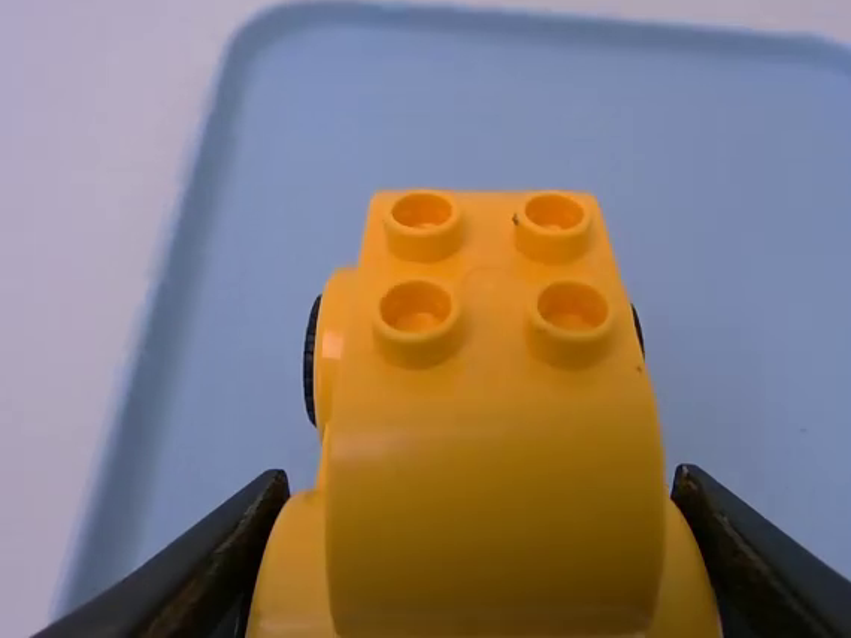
Lining up with the yellow taxi at (493, 444) — what's the left/right and up/down move for the gripper in centimeters? Answer in JSON. Count right and up as positive. Answer: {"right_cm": 0.1, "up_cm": 3.4}
